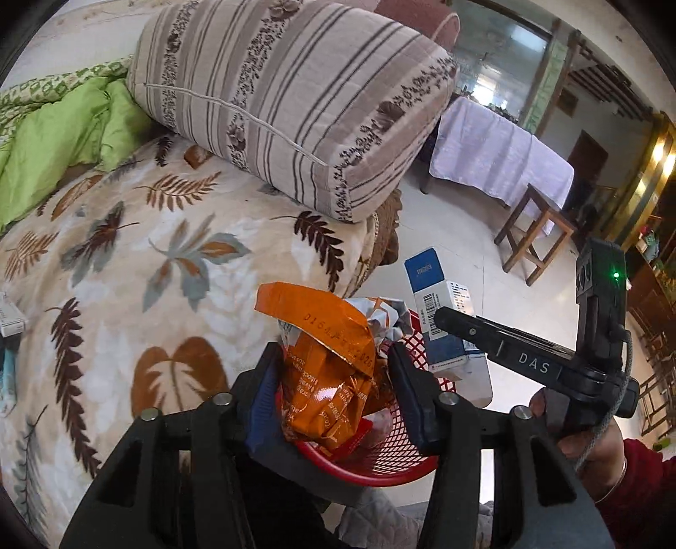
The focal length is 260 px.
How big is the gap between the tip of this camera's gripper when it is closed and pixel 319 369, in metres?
0.041

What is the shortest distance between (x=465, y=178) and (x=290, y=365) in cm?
182.9

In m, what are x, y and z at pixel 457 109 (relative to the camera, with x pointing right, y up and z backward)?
(0.757, 1.078, -1.240)

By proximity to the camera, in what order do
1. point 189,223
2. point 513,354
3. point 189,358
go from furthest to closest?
point 189,223
point 189,358
point 513,354

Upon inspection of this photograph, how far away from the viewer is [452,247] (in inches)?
51.12

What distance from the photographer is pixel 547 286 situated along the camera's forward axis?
1.346 m

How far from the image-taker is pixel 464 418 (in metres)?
0.065

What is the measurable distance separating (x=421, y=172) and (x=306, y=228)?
193.6cm

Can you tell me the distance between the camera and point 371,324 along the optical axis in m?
0.106

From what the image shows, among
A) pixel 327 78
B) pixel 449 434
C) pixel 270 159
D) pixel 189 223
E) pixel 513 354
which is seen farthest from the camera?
pixel 270 159

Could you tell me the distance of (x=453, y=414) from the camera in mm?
67

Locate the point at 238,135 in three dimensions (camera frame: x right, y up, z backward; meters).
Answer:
(-0.180, 0.266, -0.395)

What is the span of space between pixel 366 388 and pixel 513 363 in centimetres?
9.8

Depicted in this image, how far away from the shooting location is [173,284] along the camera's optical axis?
10.25 inches

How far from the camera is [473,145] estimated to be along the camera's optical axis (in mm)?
1345

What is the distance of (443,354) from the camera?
7.83 inches

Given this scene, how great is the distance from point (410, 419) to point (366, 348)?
3.2 centimetres

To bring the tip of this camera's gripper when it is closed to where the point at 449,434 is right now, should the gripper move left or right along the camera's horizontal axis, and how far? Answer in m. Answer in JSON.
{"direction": "right", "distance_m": 0.033}

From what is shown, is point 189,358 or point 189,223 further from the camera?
point 189,223

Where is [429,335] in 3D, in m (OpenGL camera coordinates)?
(0.081, -0.047, -0.214)

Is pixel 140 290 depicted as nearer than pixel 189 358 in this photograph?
No

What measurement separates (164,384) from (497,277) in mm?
1471

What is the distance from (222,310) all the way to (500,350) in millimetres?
257

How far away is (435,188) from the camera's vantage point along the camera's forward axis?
71.96 inches

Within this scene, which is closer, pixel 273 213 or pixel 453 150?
pixel 273 213

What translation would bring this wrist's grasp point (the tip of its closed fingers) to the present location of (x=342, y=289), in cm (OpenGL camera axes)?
(1.0, 2.1, -28.3)

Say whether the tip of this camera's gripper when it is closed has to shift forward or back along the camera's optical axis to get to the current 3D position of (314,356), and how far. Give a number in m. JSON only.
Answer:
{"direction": "back", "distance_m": 0.039}
